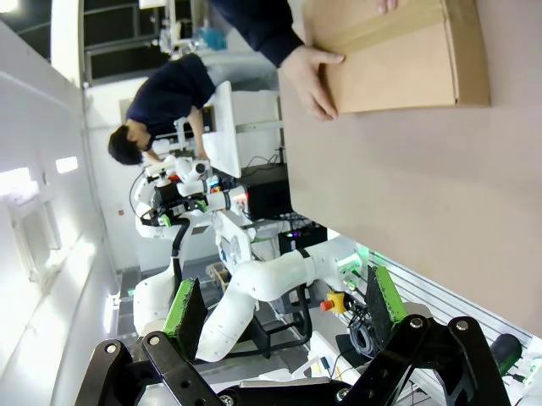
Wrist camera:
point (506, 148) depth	34.1 cm
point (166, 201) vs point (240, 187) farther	point (240, 187)
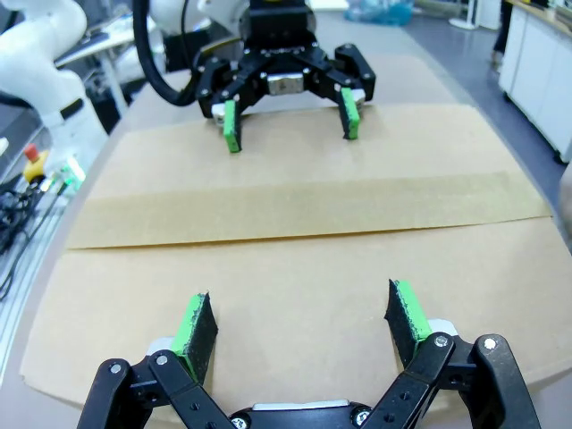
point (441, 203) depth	18.5 cm
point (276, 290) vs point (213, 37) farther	point (213, 37)
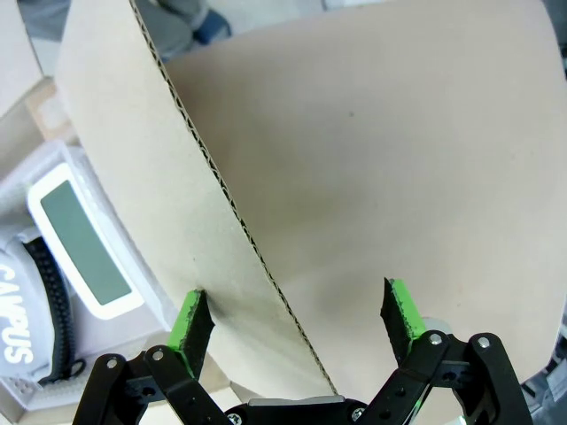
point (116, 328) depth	30.0 cm
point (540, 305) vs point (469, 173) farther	point (540, 305)
